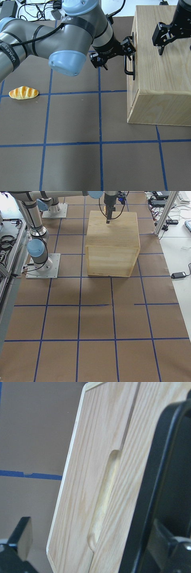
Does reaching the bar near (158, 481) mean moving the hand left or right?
Right.
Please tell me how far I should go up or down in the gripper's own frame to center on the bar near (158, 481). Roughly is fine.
Up by 43 mm.
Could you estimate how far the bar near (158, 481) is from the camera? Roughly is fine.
119 mm.
